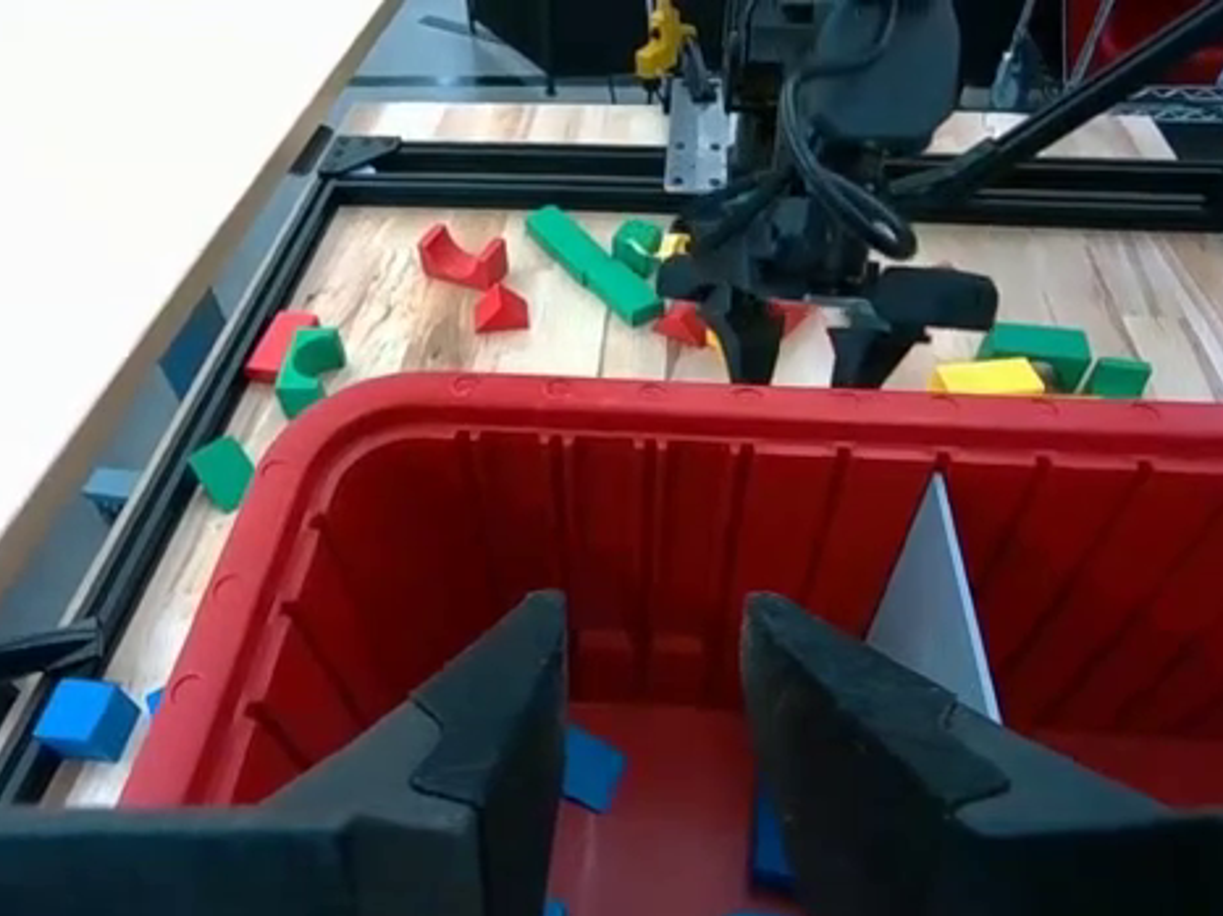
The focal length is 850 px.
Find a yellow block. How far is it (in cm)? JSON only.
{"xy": [1009, 371], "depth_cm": 52.8}
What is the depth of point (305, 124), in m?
0.770
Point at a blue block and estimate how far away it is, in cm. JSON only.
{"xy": [87, 720], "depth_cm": 40.5}
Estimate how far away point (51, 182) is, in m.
0.698
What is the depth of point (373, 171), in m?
0.741
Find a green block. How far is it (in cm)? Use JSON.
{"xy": [221, 468], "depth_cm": 52.0}
